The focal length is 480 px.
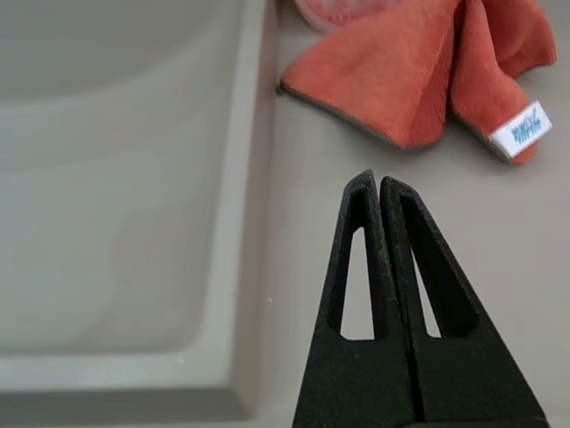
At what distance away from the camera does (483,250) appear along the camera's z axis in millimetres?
295

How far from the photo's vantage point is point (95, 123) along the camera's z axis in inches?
17.79

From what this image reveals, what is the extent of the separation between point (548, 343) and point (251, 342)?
0.17 m

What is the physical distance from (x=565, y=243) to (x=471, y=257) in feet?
0.21

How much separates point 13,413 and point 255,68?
232mm

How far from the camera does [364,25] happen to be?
32.5 centimetres

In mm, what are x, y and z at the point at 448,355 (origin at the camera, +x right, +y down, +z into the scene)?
(26, 23, 74)

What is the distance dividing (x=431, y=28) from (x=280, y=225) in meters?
0.16

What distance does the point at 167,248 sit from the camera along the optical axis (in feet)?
1.17

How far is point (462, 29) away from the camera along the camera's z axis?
29.2cm

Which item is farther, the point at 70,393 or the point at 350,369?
the point at 70,393

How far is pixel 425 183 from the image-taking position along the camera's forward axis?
0.33m

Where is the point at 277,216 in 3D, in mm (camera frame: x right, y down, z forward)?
(-4, 1, 326)

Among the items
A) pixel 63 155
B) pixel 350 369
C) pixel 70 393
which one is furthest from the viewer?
pixel 63 155

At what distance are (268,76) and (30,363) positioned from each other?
23.5cm

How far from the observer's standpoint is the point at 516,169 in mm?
325

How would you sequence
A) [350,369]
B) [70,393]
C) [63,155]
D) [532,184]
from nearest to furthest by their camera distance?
[350,369]
[70,393]
[532,184]
[63,155]

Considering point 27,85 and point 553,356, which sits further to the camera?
point 27,85

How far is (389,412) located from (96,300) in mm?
311

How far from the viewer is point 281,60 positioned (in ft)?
1.33

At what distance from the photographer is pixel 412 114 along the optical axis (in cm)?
28.9

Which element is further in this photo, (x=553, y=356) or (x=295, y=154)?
(x=295, y=154)

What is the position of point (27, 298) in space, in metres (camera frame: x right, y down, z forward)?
(-0.176, 0.058, 0.356)
